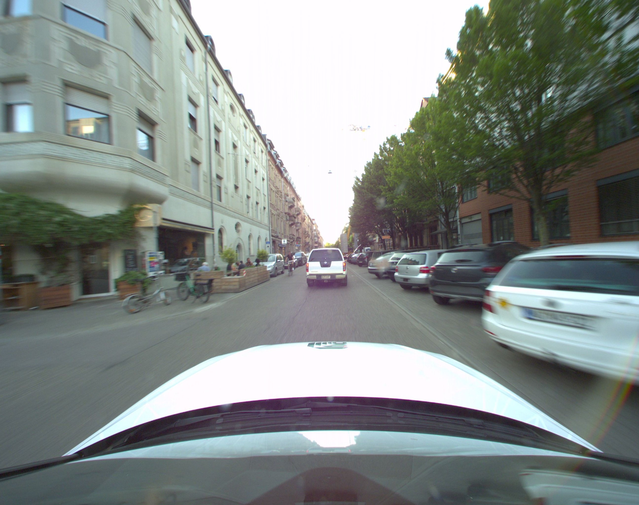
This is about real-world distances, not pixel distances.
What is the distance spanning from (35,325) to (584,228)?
20.6 metres

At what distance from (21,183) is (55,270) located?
287 centimetres

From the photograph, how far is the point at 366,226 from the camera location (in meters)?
36.8

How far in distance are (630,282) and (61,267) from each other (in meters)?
13.1

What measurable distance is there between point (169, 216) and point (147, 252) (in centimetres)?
267

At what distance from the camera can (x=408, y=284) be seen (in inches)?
331

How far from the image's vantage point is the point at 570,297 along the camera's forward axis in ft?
7.94

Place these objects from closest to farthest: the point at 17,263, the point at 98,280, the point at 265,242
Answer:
the point at 17,263, the point at 98,280, the point at 265,242

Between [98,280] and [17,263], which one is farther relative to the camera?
[98,280]

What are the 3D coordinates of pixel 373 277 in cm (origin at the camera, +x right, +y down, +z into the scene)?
(298, 155, 1441)

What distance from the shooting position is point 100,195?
334 inches

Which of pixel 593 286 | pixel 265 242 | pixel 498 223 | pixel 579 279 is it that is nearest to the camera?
pixel 593 286

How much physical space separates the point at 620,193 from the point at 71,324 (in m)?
19.5

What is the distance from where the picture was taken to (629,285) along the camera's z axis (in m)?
2.17

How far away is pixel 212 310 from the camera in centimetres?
663

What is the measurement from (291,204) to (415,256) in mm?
40423

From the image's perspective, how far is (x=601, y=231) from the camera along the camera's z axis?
424 inches

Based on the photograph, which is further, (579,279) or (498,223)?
(498,223)

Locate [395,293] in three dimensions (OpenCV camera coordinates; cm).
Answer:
(246, 146, 828)

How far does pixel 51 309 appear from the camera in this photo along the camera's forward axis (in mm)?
7599

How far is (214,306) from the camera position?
7127 millimetres

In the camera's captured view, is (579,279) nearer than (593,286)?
No

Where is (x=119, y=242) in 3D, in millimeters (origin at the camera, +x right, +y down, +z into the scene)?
(-7895, -345, 9238)
